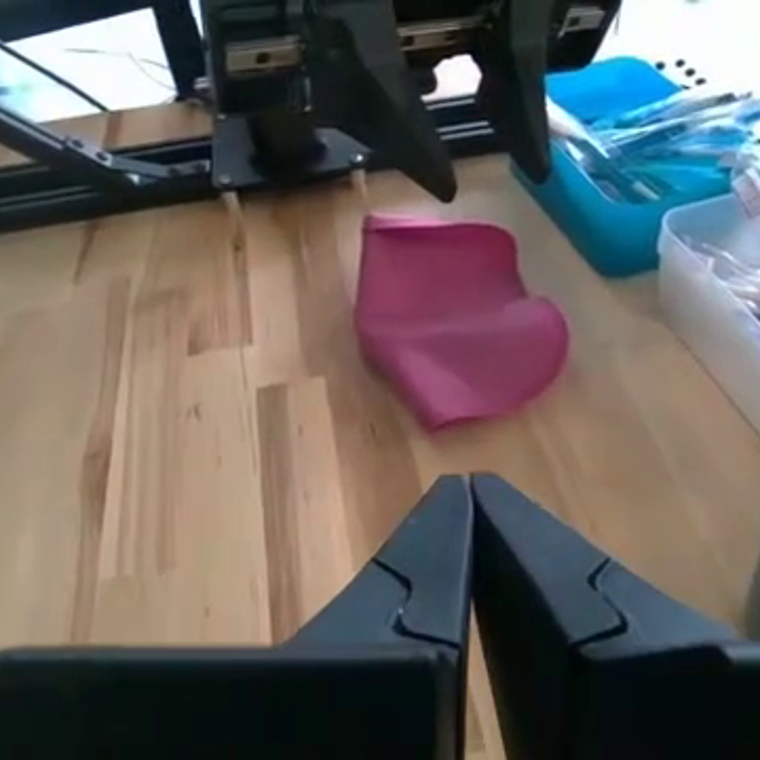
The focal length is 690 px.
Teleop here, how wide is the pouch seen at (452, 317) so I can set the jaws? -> 13.5 centimeters
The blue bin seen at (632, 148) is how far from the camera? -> 49.8 centimeters
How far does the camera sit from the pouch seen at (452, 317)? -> 43.5 centimeters
